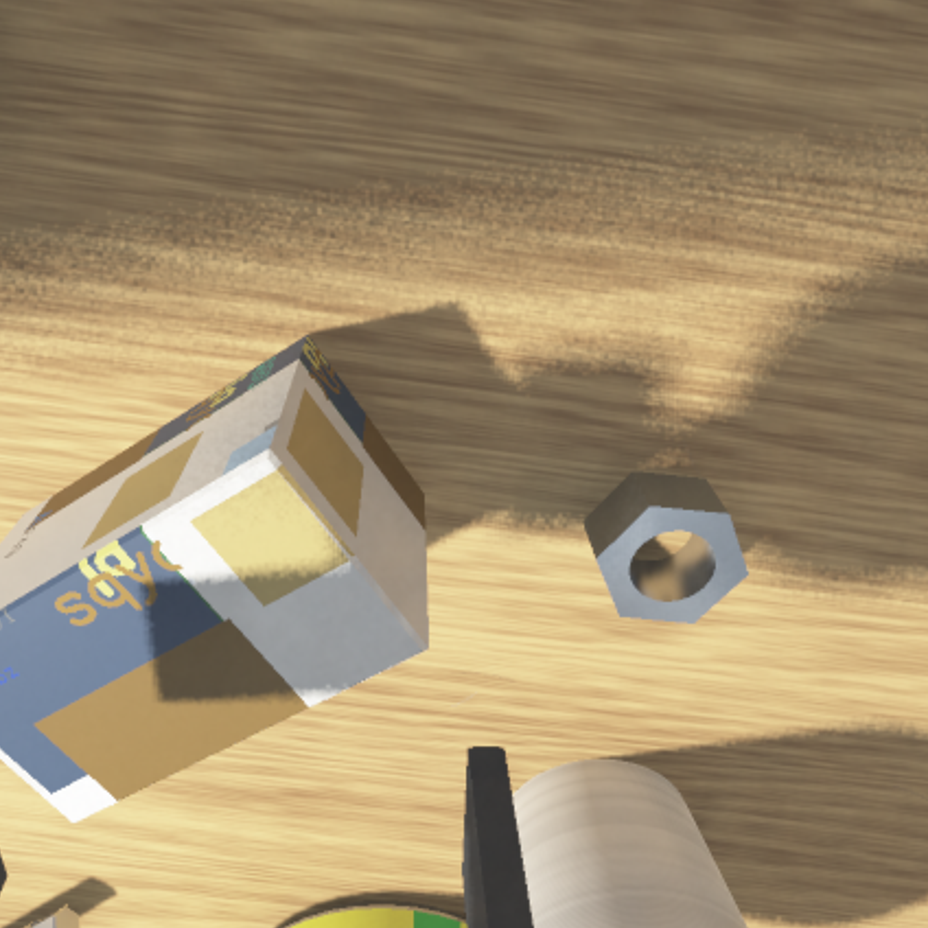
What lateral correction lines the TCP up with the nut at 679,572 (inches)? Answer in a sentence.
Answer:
Seen from the wrist camera, the nut at 679,572 is offset from the fingertips by 3.1 inches right.
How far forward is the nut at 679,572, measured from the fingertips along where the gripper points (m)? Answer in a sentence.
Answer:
Looking down the gripper's axis, the fingertips are behind the nut at 679,572 by 0.066 metres.
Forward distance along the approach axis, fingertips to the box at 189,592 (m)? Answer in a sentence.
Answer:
The gripper's remaining advance to be level with the box at 189,592 is 0.027 metres.
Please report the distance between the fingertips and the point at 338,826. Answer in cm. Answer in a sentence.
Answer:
The point at 338,826 is located 12.2 centimetres from the end effector's fingertips.
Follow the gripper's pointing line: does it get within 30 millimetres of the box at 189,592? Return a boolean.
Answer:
true
